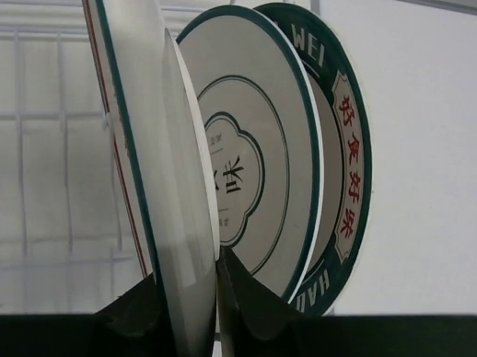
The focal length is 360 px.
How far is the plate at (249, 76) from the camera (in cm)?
17.6
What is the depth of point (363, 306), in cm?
32.9
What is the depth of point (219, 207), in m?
0.21
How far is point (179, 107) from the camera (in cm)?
9.6
